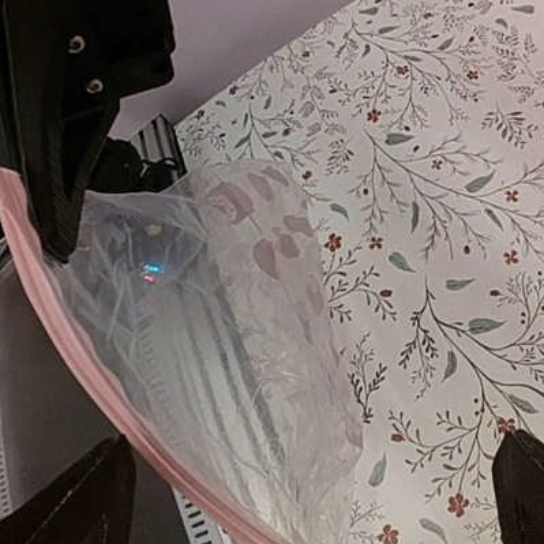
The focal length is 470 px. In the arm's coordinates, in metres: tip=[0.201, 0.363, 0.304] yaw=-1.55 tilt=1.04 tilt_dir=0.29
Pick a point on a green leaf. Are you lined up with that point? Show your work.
Green leaf: pixel (476, 184)
Going straight down, the gripper lands at: (473, 463)
Offset right in the picture: about 0.045 m
Offset up in the picture: about 0.253 m
Picture right, in the arm's axes = (cos(yaw), sin(yaw)) = (cos(-1.55), sin(-1.55)) = (0.021, -1.000)
Picture up, in the arm's axes = (-sin(yaw), cos(yaw)) = (1.000, 0.021)
Move = offset right * picture right + offset up * picture up = 0.045 * (0.021, -1.000) + 0.253 * (1.000, 0.021) = (0.254, -0.040) m
Goal = tip + move = (0.201, 0.363) + (0.254, -0.040) = (0.455, 0.323) m
Distance to move = sqrt(0.254^2 + (-0.040)^2) = 0.257 m
Lined up (within 0.02 m)? 0.257 >= 0.02, so no
